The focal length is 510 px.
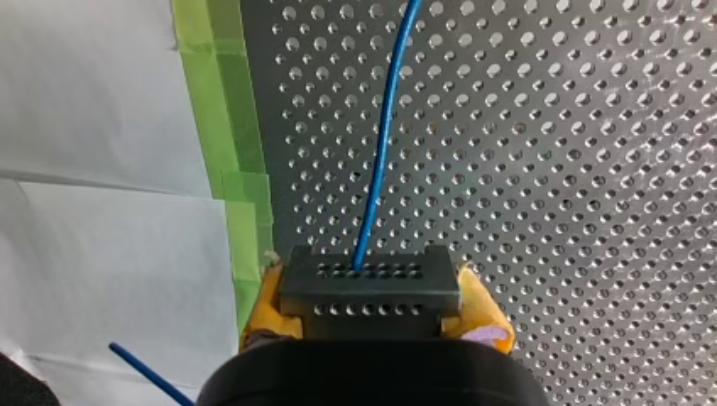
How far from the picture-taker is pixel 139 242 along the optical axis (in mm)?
471

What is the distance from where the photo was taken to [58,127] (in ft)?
1.398

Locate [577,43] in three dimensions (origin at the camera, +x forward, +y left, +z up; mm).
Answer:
(333, -141, 113)

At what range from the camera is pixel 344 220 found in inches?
16.60

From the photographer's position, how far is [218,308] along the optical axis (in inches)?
19.39

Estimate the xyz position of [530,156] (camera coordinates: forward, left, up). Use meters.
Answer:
(0.374, -0.124, 0.045)

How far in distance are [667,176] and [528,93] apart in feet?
0.390

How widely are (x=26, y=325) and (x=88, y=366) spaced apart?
0.081 metres

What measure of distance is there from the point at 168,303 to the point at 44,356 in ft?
0.706

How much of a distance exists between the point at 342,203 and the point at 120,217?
0.206 metres

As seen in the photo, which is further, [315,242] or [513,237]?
[315,242]

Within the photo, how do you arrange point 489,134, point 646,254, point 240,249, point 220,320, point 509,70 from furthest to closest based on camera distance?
point 220,320, point 240,249, point 646,254, point 489,134, point 509,70

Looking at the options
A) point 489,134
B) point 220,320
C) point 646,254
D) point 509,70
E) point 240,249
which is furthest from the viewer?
point 220,320

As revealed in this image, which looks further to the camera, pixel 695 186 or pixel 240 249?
pixel 240 249

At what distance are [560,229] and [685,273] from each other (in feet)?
0.343

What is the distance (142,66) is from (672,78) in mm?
372

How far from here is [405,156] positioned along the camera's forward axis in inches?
15.39

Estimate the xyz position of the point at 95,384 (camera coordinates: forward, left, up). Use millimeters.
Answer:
(601, 312, -197)

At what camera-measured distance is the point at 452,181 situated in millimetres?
392

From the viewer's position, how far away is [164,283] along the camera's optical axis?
492 millimetres

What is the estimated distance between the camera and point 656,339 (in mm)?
434

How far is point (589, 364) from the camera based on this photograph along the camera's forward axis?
46.2cm

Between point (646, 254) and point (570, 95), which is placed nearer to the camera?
point (570, 95)
